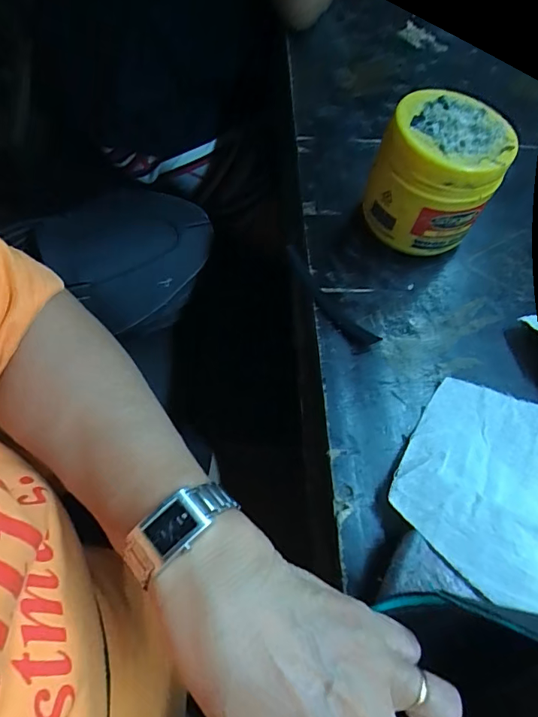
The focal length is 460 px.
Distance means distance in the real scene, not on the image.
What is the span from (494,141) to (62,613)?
0.386 meters

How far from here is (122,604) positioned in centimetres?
27.6

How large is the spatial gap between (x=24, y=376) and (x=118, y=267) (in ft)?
0.971

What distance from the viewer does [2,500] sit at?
0.626ft

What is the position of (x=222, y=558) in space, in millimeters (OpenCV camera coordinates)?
(-20, 86, 199)

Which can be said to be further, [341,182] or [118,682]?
[341,182]

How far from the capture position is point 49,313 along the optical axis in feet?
0.857

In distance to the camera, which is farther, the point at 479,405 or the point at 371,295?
the point at 371,295

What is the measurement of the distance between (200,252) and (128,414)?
0.354 meters

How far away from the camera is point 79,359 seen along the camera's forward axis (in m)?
0.254

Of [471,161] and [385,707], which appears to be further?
[471,161]

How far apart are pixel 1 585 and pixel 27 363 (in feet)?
0.375

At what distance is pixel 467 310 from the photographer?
0.375 metres

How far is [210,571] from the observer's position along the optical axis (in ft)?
0.639

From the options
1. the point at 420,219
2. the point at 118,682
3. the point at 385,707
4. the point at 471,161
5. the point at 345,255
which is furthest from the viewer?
the point at 345,255

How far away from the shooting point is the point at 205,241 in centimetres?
56.3

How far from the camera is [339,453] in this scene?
313 mm

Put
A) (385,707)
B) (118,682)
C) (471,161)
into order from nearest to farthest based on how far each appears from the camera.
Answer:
(385,707) → (118,682) → (471,161)

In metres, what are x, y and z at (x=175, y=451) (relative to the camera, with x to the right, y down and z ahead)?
(-0.047, 0.047, 0.233)

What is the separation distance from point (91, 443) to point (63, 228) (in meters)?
0.366

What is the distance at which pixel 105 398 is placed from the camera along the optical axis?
24.2 cm

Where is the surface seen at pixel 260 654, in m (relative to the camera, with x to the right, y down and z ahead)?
(-0.003, 0.120, 0.186)

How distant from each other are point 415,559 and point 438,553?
1.4 cm
